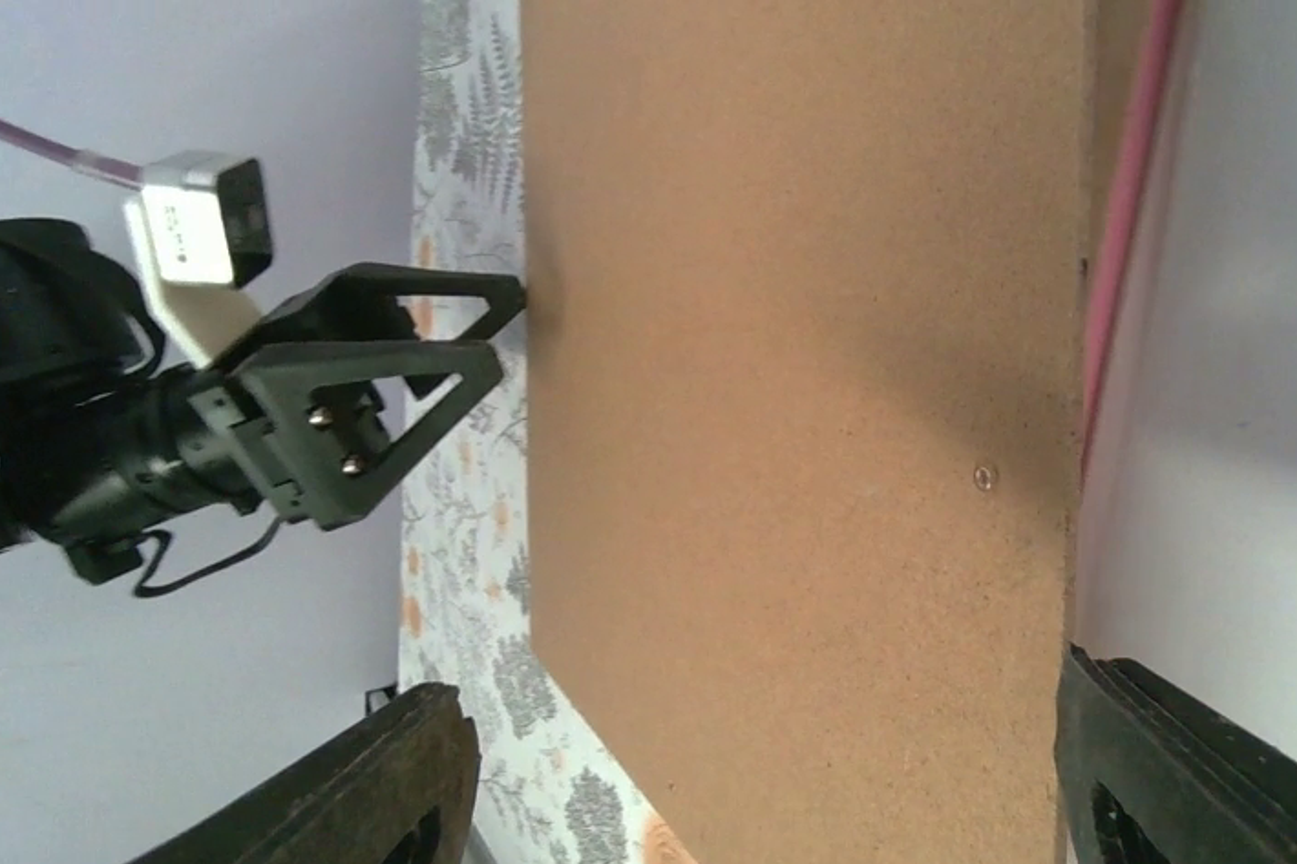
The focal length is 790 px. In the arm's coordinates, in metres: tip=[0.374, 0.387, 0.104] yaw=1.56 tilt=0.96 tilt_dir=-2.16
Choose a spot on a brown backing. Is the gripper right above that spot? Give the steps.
Brown backing: at (806, 159)
Going straight down, the gripper lands at: (1019, 653)
Error right in the picture ~ -0.052 m
Error up in the picture ~ 0.097 m
Picture right, in the arm's axes = (cos(yaw), sin(yaw)) = (cos(1.56), sin(1.56)) = (0.011, 1.000)
Picture up, in the arm's axes = (-sin(yaw), cos(yaw)) = (-1.000, 0.011)
Move = error right * picture right + error up * picture up = -0.052 * (0.011, 1.000) + 0.097 * (-1.000, 0.011) = (-0.098, -0.051) m
New position = tip + move = (0.374, 0.387) + (-0.098, -0.051) = (0.276, 0.336) m
Distance to move = sqrt((-0.098)**2 + (-0.051)**2) = 0.110 m
Lined up (within 0.02 m)? 0.110 >= 0.02, so no
